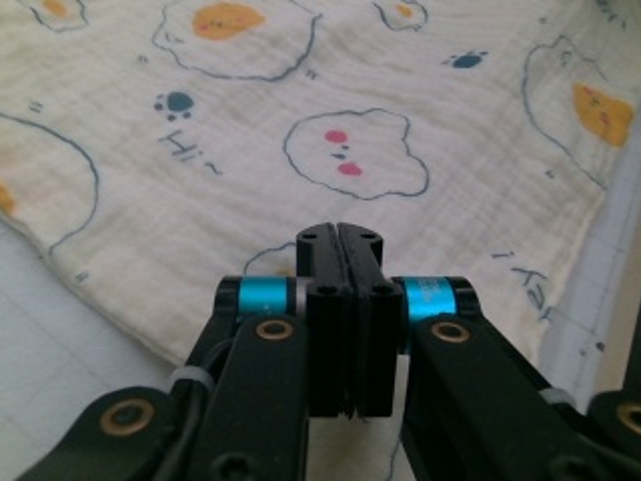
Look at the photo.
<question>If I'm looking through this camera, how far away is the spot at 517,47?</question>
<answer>229 mm</answer>
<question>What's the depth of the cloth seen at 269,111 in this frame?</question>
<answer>176 mm</answer>
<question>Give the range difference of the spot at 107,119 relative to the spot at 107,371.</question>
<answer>49 mm</answer>
